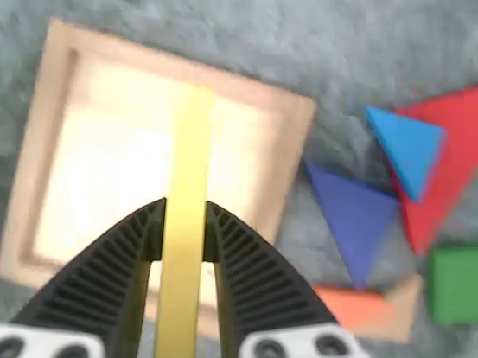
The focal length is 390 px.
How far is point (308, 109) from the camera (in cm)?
17.6
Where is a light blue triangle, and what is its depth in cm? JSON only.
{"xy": [407, 149], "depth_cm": 17.2}
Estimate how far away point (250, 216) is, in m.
0.186
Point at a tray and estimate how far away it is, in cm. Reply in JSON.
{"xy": [41, 129], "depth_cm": 17.8}
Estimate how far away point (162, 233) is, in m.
0.116
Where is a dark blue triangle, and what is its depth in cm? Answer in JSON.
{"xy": [353, 210], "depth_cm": 18.3}
